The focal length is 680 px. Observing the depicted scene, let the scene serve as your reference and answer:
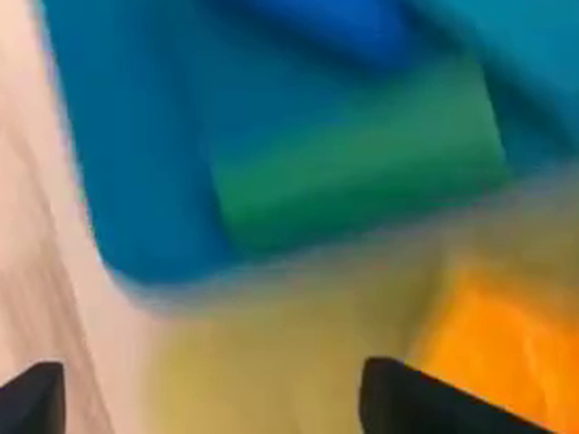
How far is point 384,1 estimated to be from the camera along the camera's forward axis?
194 millimetres

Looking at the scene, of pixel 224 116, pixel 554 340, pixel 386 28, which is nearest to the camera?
pixel 554 340

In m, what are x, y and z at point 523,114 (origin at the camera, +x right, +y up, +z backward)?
(0.056, 0.025, -0.188)

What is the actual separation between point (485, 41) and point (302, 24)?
0.158 ft

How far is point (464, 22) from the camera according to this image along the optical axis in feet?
0.623

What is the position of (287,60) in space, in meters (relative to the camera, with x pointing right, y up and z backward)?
(-0.002, 0.046, -0.213)

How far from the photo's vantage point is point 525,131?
7.41 inches

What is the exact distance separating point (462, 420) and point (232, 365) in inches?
5.48

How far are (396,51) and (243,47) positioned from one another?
0.050m

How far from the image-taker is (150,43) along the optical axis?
227mm

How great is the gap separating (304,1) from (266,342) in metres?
0.099

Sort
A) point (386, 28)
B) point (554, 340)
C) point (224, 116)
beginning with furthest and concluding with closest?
point (224, 116) → point (386, 28) → point (554, 340)

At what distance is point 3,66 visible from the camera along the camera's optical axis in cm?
25.4

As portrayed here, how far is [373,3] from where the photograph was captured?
19.3 centimetres

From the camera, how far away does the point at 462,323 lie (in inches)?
6.89

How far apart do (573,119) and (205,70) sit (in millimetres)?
104

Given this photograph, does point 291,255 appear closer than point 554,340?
No

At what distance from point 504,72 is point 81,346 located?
15.8cm

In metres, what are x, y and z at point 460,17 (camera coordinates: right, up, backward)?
(0.042, 0.050, -0.191)

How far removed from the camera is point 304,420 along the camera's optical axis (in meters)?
0.207

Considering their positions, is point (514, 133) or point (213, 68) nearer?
point (514, 133)

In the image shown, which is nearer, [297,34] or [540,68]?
[540,68]

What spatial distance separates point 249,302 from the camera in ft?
0.707
